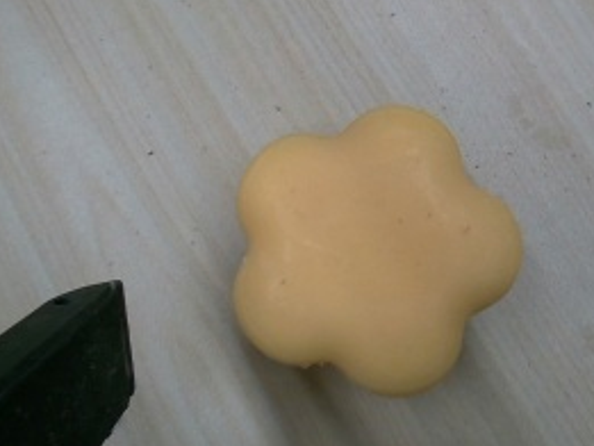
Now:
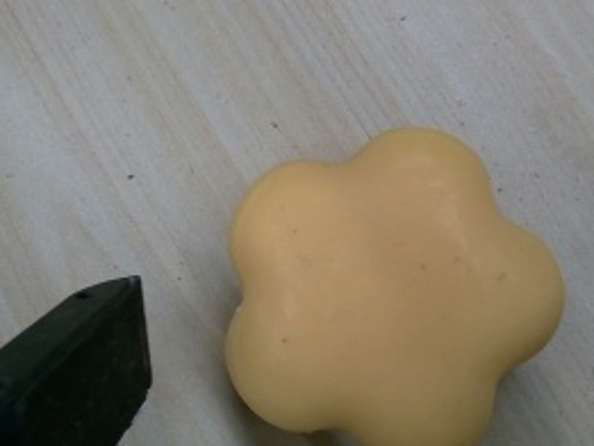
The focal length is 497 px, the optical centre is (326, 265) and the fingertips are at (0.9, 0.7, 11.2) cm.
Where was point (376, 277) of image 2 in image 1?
[360, 230]
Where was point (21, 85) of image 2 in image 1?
[55, 72]
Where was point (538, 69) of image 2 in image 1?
[512, 59]
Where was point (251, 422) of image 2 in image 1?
[255, 365]
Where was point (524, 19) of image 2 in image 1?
[501, 15]
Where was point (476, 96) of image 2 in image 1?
[457, 83]
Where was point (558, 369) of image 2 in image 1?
[528, 326]
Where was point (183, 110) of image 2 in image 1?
[197, 95]
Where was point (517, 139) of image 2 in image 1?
[493, 122]
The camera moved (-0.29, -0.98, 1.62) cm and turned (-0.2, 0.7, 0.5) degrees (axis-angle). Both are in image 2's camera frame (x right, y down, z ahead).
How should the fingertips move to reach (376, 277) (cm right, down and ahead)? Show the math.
In image 1: (360, 230)
Lens distortion: small
Without the rotation = (360, 230) rotated by (0.2, -0.7, -0.5) degrees = (354, 228)
Parallax in y = 228 - 277 = -49 px
Pixels from centre = 228 - 265 = -37 px
Depth = (focal length * move down - pixels from centre * move ahead) / parallax = (497 * (-0.98) - (-37) * 1.62) / (-49) = (-487.06 - (-59.94)) / (-49) = -427.12 / (-49) = 8.7 cm
Right of the camera = (x - centre x) * depth / focal length = (376 - 326) * 8.7 / 497 = 0.9 cm
Down from the camera = (y - centre y) * depth / focal length = (277 - 265) * 8.7 / 497 = 0.2 cm
From the fingertips = (right, down, depth) - fingertips = (0.9, 0.2, 8.7) - (0.9, 0.7, 11.2) = (0.0, -0.5, -2.5) cm
Between the fingers? maybe
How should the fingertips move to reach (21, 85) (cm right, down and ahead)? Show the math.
In image 1: (55, 72)
Lens distortion: small
Without the rotation = (55, 72) rotated by (0.2, -0.7, -0.5) degrees = (45, 71)
Parallax in x = 45 - 21 = 24 px
Pixels from centre = 45 - 326 = -281 px
Depth = (focal length * move right - pixels from centre * move ahead) / parallax = (497 * (-0.29) - (-281) * 1.62) / 24 = (-144.13 - (-455.22)) / 24 = 311.09 / 24 = 13.0 cm
Right of the camera: about -8.1 cm
Down from the camera: about -4.8 cm
From the fingertips = (right, down, depth) - fingertips = (-8.1, -4.8, 13.0) - (0.9, 0.7, 11.2) = (-9.0, -5.5, 1.8) cm
Between the fingers? no
